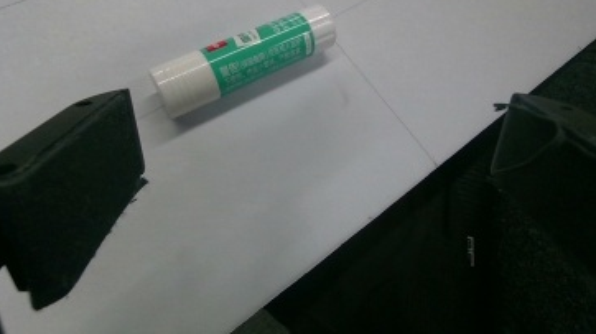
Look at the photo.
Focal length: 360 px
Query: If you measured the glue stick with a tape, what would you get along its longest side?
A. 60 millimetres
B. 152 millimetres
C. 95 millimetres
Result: C
